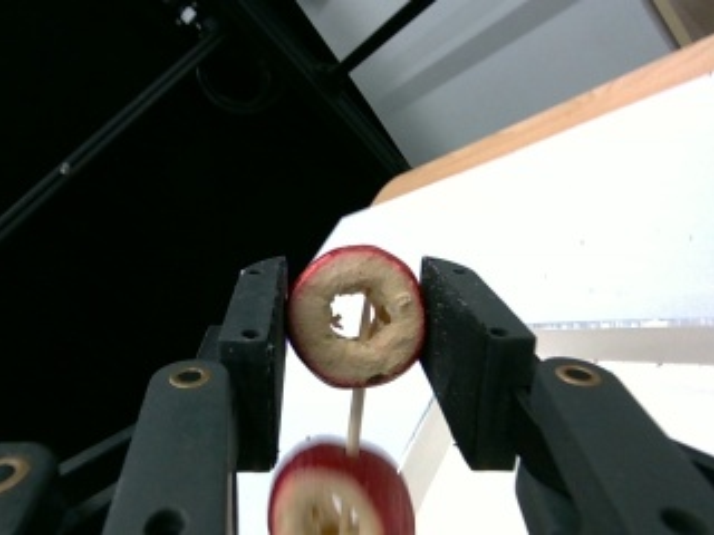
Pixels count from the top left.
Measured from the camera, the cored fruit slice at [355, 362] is 0.089 m away.
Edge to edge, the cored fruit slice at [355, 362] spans 0.025 m.
